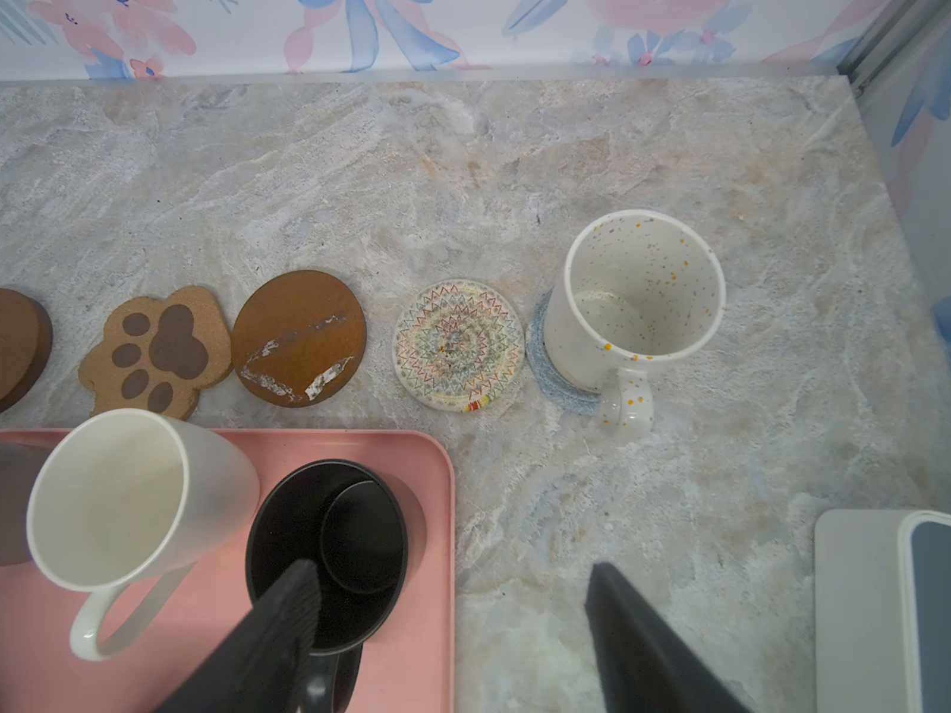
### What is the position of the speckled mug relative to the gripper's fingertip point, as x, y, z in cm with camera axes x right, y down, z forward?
(14.1, -9.3, 21.5)

